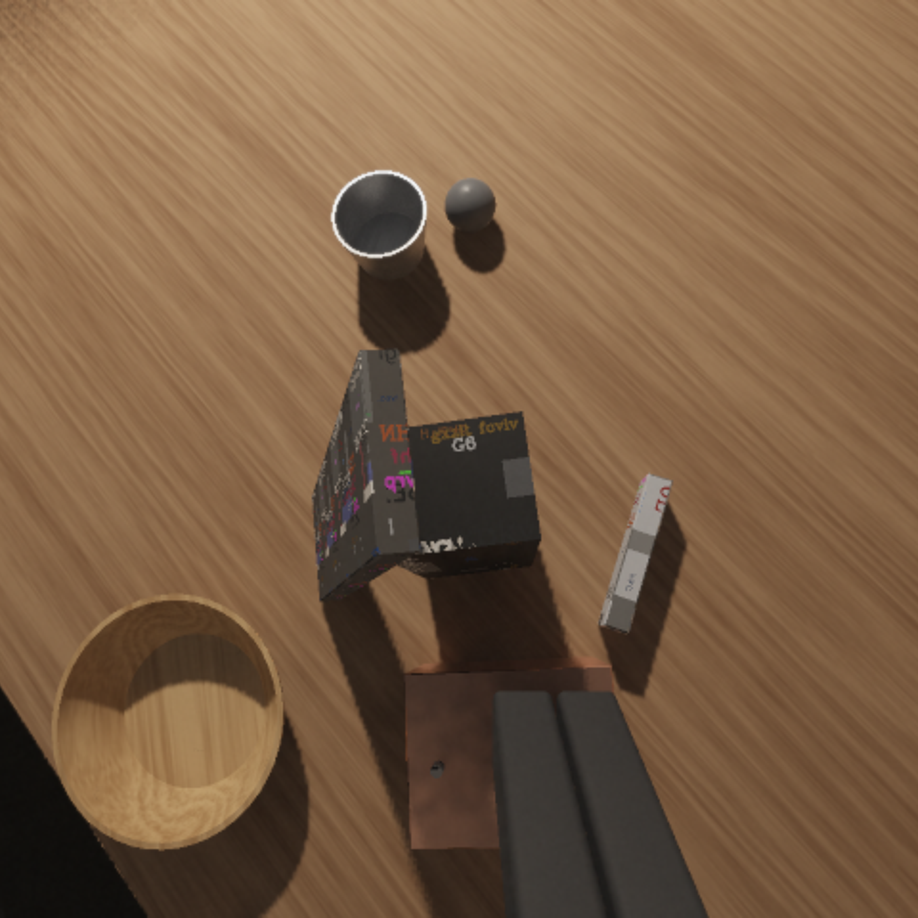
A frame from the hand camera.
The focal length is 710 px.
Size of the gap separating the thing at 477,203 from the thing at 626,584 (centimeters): 15.7
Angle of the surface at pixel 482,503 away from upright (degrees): 90
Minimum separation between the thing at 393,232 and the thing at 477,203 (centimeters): 1.3
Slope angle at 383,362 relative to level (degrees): 19
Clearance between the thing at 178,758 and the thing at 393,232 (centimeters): 18.3
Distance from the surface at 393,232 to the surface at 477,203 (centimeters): 5.1
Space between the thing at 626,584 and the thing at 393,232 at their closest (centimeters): 16.2
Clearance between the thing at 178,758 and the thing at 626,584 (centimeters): 14.7
